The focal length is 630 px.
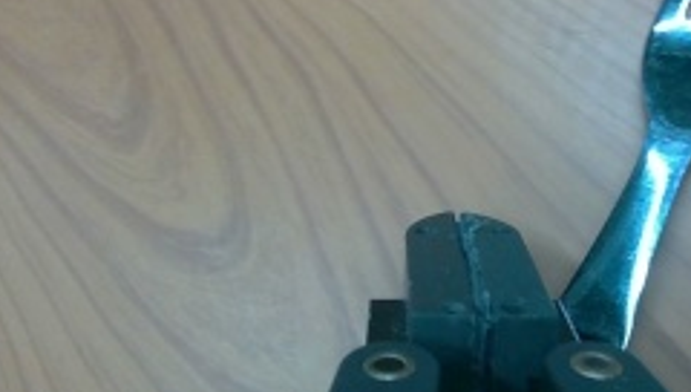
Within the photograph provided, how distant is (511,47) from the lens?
12.8cm

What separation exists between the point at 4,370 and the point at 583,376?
0.14 meters

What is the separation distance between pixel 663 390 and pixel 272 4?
0.13m

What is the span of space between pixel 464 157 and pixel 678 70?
42 mm

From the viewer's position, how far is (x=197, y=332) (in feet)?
0.44

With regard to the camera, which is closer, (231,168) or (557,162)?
(557,162)

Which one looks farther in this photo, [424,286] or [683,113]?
[683,113]

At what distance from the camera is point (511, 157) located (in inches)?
4.67

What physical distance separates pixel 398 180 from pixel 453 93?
0.02 m

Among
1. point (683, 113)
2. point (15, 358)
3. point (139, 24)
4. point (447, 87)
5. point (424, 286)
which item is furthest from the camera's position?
point (139, 24)

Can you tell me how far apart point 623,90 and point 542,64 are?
17 mm

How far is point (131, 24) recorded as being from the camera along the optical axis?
0.595ft

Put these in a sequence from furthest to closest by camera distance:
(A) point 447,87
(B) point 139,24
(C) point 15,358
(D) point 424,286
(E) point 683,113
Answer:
(B) point 139,24
(C) point 15,358
(A) point 447,87
(E) point 683,113
(D) point 424,286

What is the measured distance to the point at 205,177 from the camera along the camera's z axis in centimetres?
14.8

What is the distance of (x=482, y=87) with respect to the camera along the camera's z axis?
0.13 metres

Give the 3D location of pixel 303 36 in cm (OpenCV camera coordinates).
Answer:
(-0.9, -3.8, 15.3)

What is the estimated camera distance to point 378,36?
14.4 centimetres

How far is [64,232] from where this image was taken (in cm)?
16.1

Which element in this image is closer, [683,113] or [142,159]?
[683,113]

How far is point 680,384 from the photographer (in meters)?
0.09

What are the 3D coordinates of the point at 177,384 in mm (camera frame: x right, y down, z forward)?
(-34, 39, 130)

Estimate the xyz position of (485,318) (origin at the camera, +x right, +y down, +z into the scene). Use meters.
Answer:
(0.017, 0.015, 0.075)

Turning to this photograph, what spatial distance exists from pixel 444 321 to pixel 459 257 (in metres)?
0.01
